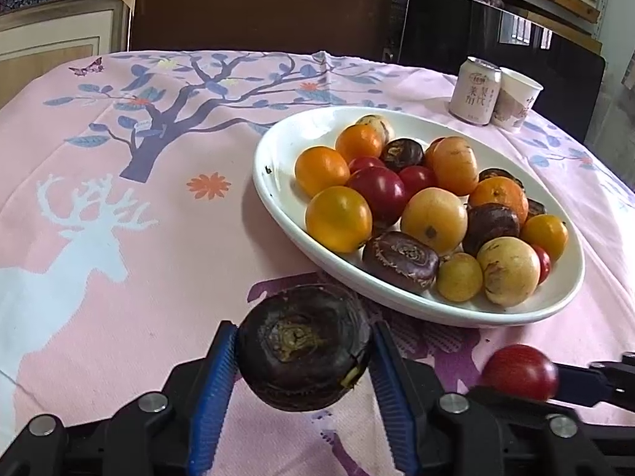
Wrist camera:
- The drink can at pixel (479, 79) and the white plate: which of them is farther from the lens?
- The drink can
- To grasp the dark fruit at pixel (302, 345), what opening width is needed in centimetres?
- 3.9 centimetres
- Work out how far the dark fruit at pixel (302, 345) is from the camera's viewpoint. In centimetres, please.
- 10.7 centimetres
